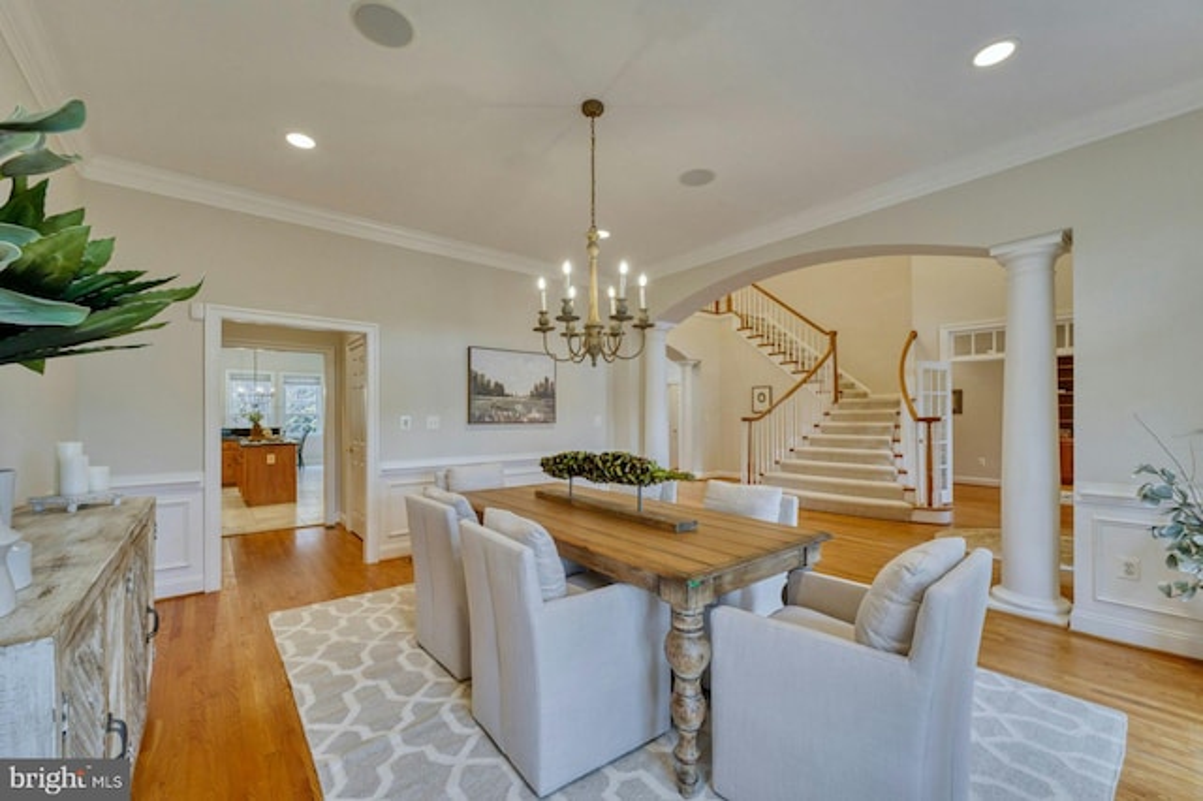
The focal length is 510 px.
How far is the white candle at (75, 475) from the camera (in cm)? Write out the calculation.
Edge pixels: (73, 456), (73, 496)
Real size ≈ 16.9 cm
Size in pixels = 496 - 456 = 40 px
Distance = focal length * real size / size in pixels = 510 * 16.9 / 40 = 215.5 cm
